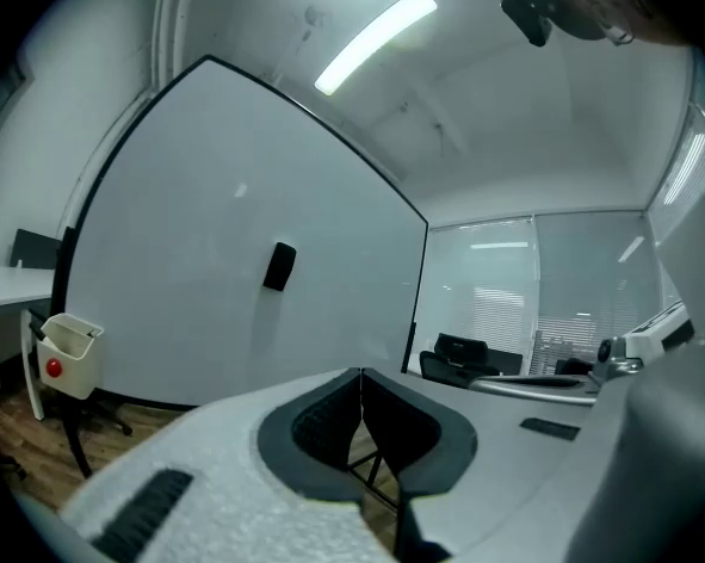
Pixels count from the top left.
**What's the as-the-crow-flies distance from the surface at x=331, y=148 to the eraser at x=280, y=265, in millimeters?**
414 millimetres

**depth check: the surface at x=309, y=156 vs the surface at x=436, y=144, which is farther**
the surface at x=436, y=144

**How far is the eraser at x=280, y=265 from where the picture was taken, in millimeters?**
398 millimetres

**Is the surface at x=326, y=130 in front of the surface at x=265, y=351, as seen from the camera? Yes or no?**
no

